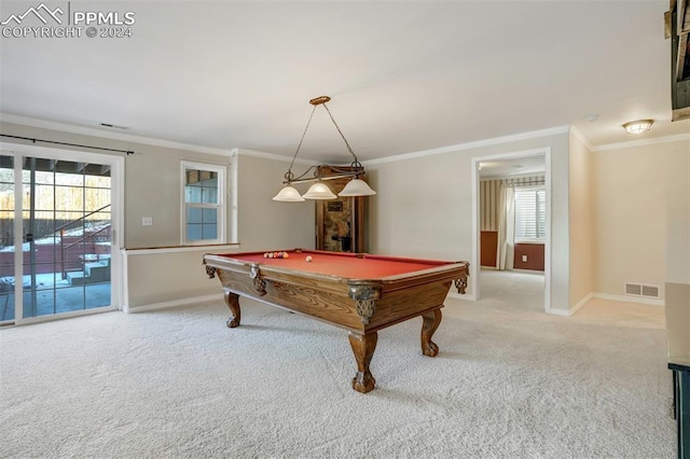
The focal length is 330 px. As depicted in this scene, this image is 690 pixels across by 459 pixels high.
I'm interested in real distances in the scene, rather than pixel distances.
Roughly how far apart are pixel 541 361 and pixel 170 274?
4.39 metres

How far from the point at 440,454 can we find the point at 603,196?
16.3 ft

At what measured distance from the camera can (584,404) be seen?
2043mm

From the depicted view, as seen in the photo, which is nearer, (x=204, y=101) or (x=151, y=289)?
(x=204, y=101)

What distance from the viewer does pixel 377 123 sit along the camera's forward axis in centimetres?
380

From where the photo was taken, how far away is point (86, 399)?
2.11 meters

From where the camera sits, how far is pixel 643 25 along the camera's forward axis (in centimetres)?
191

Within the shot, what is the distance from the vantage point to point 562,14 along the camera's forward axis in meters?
1.83

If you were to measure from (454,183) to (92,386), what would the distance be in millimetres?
4677

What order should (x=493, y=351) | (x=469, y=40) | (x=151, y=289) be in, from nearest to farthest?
(x=469, y=40) → (x=493, y=351) → (x=151, y=289)

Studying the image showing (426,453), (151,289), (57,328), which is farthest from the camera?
(151,289)

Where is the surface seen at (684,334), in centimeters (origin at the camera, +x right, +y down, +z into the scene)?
(117, 36, 114)

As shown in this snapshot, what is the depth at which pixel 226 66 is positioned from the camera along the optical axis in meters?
2.41

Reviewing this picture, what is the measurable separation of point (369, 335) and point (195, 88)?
2.49 metres

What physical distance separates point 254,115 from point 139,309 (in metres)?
2.86

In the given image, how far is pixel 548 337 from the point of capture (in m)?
3.22

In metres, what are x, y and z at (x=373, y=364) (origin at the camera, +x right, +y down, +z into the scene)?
(0.23, 1.08, 2.62)

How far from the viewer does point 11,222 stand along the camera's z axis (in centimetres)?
362

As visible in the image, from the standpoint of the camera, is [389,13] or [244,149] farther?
[244,149]

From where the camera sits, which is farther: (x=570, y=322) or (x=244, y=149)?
(x=244, y=149)

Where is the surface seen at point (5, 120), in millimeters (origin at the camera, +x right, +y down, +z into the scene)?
(-3631, -1172, 3521)

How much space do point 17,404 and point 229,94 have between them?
267cm

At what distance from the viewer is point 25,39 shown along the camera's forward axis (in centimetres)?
206
